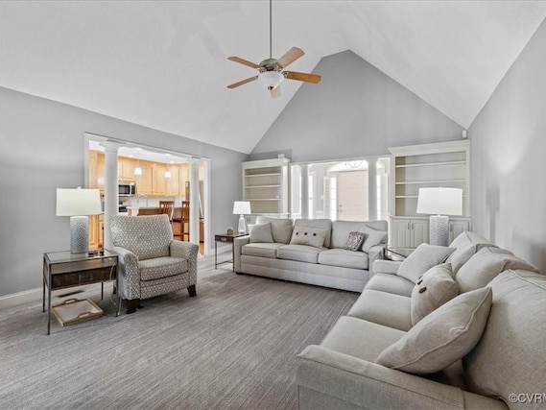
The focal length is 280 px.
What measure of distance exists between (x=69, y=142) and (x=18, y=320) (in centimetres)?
215

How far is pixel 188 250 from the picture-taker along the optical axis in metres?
3.45

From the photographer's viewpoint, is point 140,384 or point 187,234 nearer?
point 140,384

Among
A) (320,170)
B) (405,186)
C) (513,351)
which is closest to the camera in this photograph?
(513,351)

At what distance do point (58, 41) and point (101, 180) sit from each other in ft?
14.2

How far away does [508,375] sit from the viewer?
0.88 m

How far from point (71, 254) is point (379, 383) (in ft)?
10.6

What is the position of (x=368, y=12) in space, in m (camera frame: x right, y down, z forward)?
(1.09, -2.20, 3.26)

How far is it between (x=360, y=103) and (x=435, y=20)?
321 cm

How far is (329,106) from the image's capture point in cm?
591

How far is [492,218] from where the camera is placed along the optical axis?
314 cm

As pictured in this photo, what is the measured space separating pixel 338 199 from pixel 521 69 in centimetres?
440

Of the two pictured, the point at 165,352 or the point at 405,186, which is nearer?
the point at 165,352

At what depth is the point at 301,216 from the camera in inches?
258

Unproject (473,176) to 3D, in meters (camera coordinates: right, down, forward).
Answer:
(3.07, -0.44, 4.43)

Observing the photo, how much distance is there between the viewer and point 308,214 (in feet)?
21.3

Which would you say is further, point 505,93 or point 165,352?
point 505,93

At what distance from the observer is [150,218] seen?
144 inches

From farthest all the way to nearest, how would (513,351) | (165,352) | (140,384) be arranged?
(165,352)
(140,384)
(513,351)

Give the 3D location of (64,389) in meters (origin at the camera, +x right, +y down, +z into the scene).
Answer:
(-1.31, 1.15, 1.70)

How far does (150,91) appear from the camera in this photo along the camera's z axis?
395 centimetres

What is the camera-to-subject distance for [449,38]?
2547 millimetres

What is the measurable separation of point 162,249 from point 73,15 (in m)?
2.66
